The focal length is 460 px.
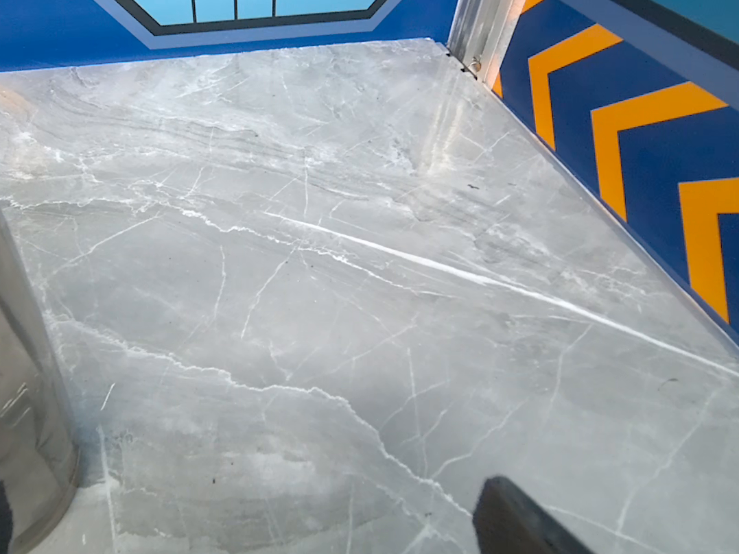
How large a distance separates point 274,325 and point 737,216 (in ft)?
0.896

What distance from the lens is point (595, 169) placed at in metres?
0.404

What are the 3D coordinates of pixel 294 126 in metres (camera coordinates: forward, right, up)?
(0.324, -0.055, 0.101)

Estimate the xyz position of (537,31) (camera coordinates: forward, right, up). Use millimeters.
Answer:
(430, 136, 197)

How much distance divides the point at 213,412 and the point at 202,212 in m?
0.116

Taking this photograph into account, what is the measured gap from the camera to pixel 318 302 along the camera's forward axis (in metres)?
0.232

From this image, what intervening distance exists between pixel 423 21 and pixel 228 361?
392 millimetres

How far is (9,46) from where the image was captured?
1.070 ft

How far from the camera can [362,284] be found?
0.801 feet

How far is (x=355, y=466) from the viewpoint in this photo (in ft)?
0.614

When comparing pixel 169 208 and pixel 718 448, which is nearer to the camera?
pixel 718 448

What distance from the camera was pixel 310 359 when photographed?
21.1 centimetres

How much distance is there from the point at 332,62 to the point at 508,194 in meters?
0.188

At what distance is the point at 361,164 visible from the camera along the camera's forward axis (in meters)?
0.308

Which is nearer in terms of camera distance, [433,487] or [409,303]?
[433,487]

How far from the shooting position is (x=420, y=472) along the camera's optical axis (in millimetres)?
192

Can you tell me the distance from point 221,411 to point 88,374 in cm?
6.1

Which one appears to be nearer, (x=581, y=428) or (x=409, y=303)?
(x=581, y=428)

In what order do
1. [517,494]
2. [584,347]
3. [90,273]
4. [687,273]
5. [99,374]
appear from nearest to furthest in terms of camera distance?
[517,494]
[99,374]
[90,273]
[584,347]
[687,273]

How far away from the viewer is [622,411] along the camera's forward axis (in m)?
0.229

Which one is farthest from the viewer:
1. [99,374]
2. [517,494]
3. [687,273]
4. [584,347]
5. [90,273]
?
[687,273]

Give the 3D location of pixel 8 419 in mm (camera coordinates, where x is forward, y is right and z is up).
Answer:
(102, -92, -35)

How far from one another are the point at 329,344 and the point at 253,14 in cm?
31.9
